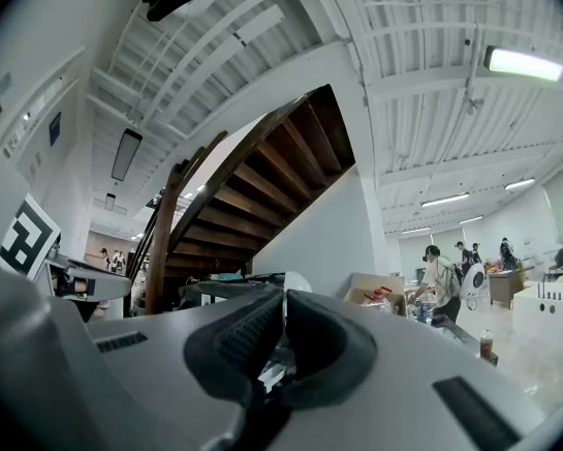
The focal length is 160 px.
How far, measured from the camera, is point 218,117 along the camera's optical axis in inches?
42.56

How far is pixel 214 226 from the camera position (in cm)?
162.5

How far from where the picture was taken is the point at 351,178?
191.5cm

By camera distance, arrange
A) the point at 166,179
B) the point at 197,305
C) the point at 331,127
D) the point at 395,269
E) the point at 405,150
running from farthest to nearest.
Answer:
the point at 395,269 > the point at 166,179 > the point at 405,150 > the point at 331,127 > the point at 197,305

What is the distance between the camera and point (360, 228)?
1760mm

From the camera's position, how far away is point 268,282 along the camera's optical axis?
1047mm

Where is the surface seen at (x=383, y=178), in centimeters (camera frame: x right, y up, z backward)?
(165.7, 74.6, -217.4)

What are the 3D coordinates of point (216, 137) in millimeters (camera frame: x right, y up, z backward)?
(-615, 815, -1271)

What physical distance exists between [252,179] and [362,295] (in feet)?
5.042

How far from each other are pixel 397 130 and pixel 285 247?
2.058 m

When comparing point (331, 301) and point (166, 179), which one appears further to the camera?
point (166, 179)

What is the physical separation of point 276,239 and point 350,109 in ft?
5.919

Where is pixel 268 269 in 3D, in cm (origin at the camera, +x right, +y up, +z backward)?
(-19.6, -63.9, -223.8)

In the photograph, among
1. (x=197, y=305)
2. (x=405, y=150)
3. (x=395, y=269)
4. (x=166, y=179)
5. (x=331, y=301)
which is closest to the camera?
(x=331, y=301)

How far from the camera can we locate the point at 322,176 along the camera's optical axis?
1.831 meters

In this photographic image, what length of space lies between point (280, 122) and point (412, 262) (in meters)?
5.920

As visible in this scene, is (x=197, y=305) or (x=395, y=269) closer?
(x=197, y=305)

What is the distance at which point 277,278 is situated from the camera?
1.559 m

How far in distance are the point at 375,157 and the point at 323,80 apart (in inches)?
44.50

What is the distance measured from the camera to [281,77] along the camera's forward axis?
0.781 metres

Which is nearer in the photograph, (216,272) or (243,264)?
(216,272)

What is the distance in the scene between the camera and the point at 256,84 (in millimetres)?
830

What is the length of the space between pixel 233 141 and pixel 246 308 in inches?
59.83
